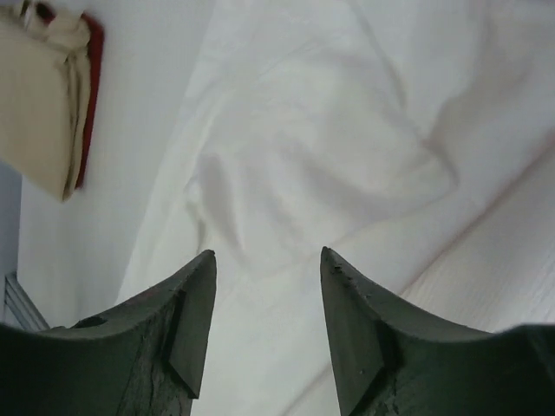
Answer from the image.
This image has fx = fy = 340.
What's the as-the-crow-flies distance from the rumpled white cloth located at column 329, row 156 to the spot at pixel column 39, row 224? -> The segment joining the rumpled white cloth located at column 329, row 156 and the spot at pixel column 39, row 224 has a length of 61.6 cm.
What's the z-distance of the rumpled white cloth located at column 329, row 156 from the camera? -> The rumpled white cloth located at column 329, row 156 lies at roughly 26.0 cm from the camera.
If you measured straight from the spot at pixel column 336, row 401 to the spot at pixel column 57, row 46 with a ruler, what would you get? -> The straight-line distance between the spot at pixel column 336, row 401 and the spot at pixel column 57, row 46 is 51.3 cm.
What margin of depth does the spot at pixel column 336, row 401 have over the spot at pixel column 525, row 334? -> Behind the spot at pixel column 525, row 334, at a greater camera distance, sits the spot at pixel column 336, row 401, by 24.2 cm.
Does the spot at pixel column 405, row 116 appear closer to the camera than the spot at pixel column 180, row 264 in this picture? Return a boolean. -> true
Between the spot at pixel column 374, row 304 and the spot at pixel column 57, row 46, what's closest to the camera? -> The nearer to the camera, of the spot at pixel column 374, row 304 and the spot at pixel column 57, row 46, is the spot at pixel column 374, row 304.
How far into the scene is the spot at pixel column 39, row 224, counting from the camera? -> Seen from the camera, the spot at pixel column 39, row 224 lies at a depth of 63.1 cm.
